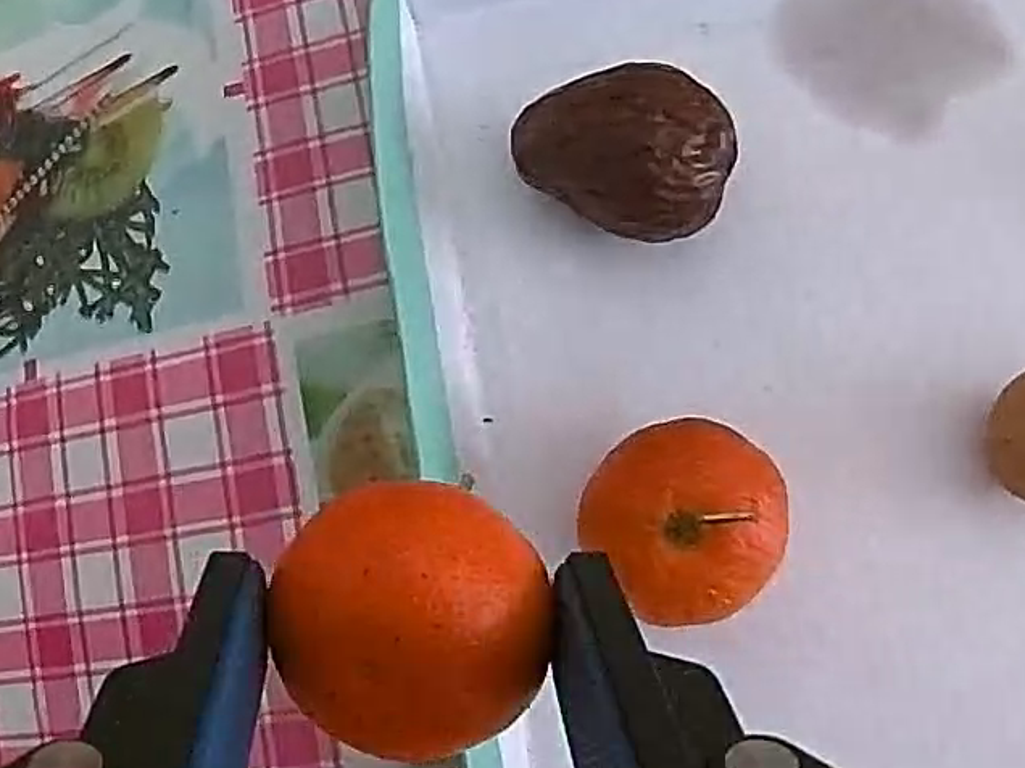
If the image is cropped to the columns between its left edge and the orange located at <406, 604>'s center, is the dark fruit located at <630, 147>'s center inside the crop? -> no
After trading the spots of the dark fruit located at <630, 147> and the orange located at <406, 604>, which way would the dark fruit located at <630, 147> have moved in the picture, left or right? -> left
